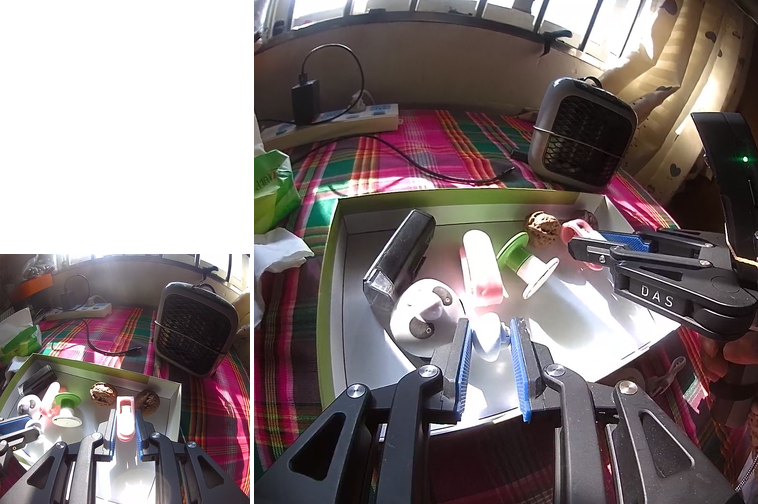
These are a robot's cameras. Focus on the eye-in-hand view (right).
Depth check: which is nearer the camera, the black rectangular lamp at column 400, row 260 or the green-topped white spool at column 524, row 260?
The black rectangular lamp
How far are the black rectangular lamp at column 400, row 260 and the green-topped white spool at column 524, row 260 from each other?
Around 3.0 in
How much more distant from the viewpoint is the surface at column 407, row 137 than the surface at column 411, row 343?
Around 7.0 in
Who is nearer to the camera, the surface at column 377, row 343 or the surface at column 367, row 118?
The surface at column 377, row 343
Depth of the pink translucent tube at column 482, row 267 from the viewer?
Around 5.5 in
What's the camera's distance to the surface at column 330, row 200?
Around 6.7 in
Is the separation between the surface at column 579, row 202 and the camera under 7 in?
No
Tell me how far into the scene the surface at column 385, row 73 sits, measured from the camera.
Around 13.2 in
